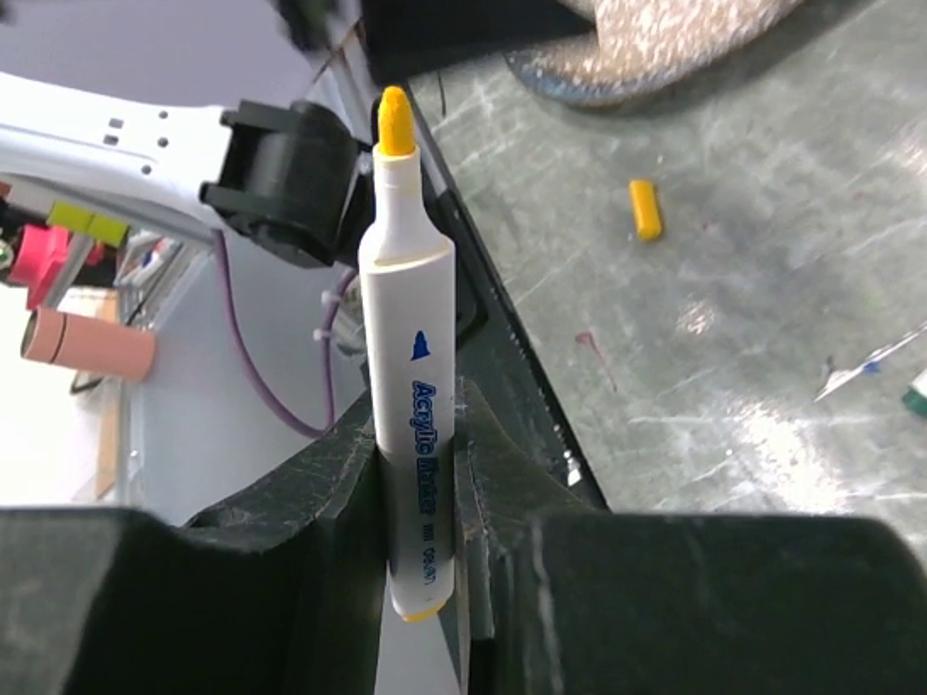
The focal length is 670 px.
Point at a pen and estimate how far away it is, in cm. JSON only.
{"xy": [405, 256], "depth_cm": 9.1}
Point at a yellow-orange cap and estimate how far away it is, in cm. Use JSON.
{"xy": [394, 112], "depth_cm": 8.4}
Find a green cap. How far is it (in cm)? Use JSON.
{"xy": [917, 404], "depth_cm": 23.7}
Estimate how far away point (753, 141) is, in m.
0.318
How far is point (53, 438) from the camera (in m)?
2.340
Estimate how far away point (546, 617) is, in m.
0.033
